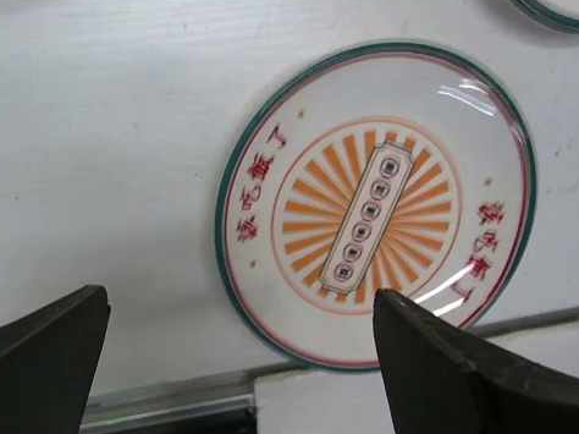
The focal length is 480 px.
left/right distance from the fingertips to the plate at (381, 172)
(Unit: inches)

right by 3 inches

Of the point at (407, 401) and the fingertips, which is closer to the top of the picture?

the fingertips

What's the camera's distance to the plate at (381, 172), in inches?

around 11 inches

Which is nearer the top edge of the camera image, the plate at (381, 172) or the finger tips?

the plate at (381, 172)

